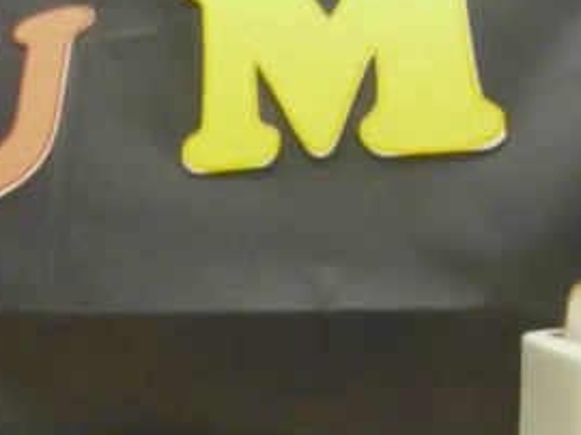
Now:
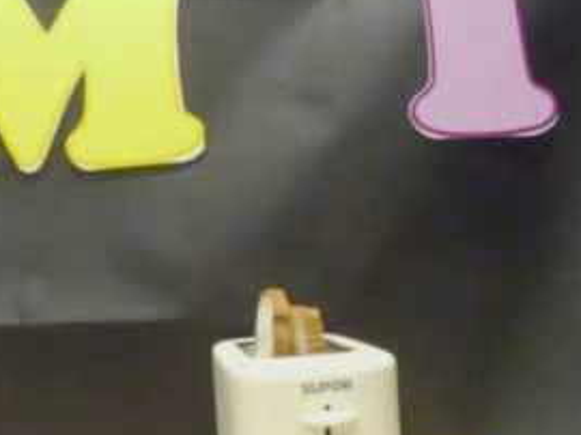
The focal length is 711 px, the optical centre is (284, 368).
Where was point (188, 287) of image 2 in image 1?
[492, 276]
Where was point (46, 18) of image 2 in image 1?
[327, 2]
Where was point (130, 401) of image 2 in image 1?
[424, 392]
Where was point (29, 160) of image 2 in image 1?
[319, 144]
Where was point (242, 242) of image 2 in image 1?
[546, 231]
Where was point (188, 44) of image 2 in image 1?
[479, 31]
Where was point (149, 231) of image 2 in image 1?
[449, 219]
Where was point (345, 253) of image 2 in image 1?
out of view
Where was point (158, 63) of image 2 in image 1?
[452, 49]
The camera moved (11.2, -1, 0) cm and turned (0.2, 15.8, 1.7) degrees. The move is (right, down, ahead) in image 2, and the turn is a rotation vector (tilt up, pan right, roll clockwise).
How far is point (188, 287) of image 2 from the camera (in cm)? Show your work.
In image 1: (492, 276)
Lens distortion: too large to triangulate
Depth ≈ 73.3 cm
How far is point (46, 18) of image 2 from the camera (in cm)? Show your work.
In image 1: (327, 2)
Lens distortion: too large to triangulate
Depth ≈ 69.7 cm
